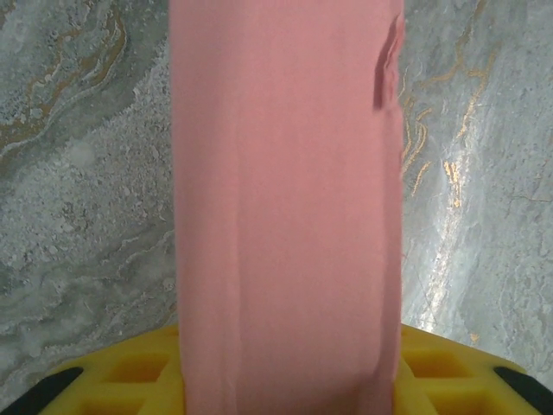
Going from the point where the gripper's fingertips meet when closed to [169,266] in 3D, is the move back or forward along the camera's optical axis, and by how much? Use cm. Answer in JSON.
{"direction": "forward", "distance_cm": 7.0}

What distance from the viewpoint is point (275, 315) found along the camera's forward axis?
2.39 inches

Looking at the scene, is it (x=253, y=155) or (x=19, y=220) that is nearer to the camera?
(x=253, y=155)

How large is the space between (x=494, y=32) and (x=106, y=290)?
22.3 centimetres

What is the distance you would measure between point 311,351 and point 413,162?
12.5 centimetres

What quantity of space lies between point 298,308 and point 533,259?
159 mm

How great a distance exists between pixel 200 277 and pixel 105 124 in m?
0.131

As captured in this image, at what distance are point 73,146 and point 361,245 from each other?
0.506ft

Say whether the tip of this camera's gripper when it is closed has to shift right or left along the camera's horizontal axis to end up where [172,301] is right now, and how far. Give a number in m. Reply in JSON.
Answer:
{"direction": "left", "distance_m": 0.054}

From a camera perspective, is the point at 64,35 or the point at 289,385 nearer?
the point at 289,385

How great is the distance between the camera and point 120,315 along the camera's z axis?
0.164 meters

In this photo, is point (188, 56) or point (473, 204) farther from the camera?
point (473, 204)

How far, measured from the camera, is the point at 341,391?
0.203 feet

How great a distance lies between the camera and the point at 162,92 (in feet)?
0.520

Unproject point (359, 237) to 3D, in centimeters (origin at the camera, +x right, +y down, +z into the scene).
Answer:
(1.4, 0.5, 6.0)

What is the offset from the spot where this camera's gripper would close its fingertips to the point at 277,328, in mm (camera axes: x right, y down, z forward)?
(-2, -13, -32)

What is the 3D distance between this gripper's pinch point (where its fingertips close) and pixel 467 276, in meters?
0.115

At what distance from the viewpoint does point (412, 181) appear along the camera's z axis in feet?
0.531

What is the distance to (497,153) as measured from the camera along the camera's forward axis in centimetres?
16.2

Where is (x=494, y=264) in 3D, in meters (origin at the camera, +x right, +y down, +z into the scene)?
(0.105, 0.027, 0.164)

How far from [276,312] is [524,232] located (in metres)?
0.158

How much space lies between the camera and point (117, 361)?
67 millimetres

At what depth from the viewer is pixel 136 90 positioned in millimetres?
158

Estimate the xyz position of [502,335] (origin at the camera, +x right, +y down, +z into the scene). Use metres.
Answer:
(0.110, 0.063, 0.166)

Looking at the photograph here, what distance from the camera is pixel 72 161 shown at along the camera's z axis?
16.0 centimetres
